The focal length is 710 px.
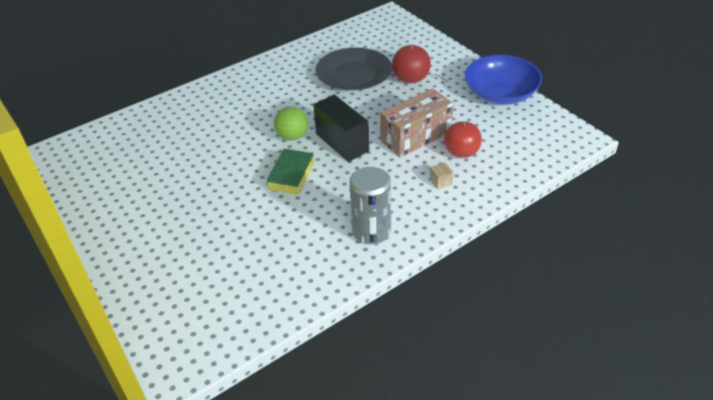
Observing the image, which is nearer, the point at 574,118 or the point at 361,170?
the point at 361,170

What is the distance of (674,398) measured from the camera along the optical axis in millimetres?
1969

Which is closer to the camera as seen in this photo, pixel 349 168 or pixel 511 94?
pixel 349 168

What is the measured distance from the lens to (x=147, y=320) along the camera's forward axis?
107.8cm

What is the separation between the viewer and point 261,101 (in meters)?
1.48

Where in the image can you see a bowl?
(503, 79)

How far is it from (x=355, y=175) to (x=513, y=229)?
4.785 feet

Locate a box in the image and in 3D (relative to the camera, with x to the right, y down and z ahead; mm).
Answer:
(342, 127), at (-26, -131, 1281)

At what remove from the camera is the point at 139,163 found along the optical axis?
1.35 m

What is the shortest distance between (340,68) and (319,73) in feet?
0.19

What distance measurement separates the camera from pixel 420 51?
4.787ft

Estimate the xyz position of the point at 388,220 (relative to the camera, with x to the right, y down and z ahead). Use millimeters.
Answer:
(53, 34, 1153)

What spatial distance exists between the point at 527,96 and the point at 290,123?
46.9cm

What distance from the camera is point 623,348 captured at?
2093mm

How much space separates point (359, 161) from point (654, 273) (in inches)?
55.46

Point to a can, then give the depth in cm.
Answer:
(370, 205), 110.5 cm

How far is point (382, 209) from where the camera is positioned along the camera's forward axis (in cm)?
111.9

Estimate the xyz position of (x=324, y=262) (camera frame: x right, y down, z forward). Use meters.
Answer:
(-0.053, 0.101, 1.150)

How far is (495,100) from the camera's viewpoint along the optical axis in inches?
54.83

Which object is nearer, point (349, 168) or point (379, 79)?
point (349, 168)
